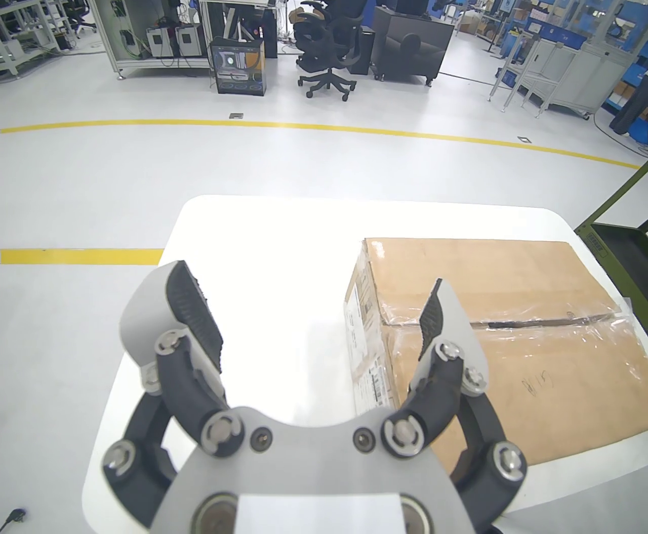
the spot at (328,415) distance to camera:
28 centimetres
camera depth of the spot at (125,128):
146 centimetres
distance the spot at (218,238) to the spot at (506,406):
39 centimetres
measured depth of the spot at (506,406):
15 centimetres
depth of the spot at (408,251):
24 centimetres
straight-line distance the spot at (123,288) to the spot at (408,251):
107 centimetres
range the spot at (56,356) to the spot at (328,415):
101 centimetres
